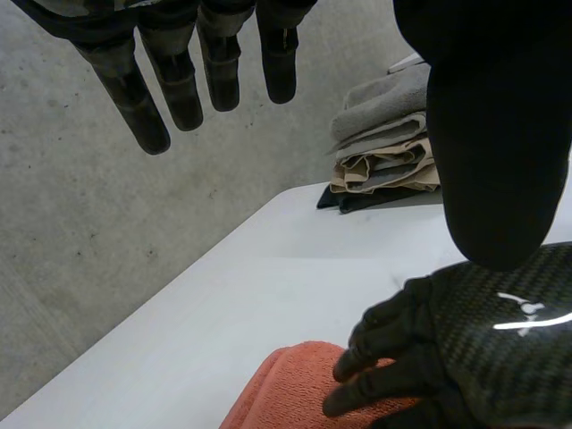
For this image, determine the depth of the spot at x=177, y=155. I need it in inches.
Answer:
31.1
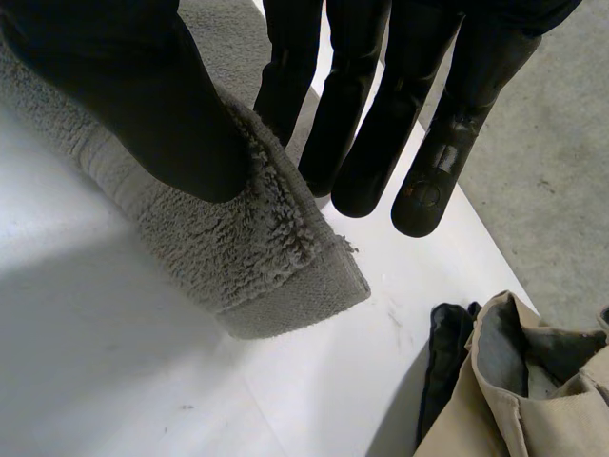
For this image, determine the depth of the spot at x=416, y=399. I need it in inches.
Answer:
11.5
